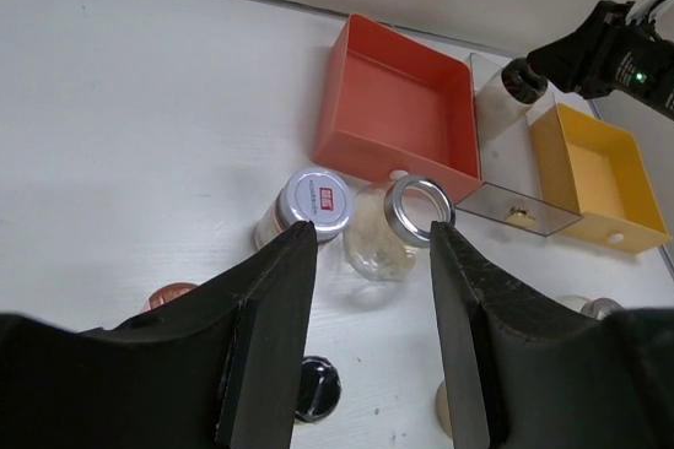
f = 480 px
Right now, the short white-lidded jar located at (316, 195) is 25 centimeters from the gripper tips.
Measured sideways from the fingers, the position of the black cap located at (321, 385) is 4 centimeters to the left.
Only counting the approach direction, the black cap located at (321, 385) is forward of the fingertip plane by 1 centimeter.
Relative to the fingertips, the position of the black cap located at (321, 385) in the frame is lower.
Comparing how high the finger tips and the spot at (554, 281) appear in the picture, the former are higher.
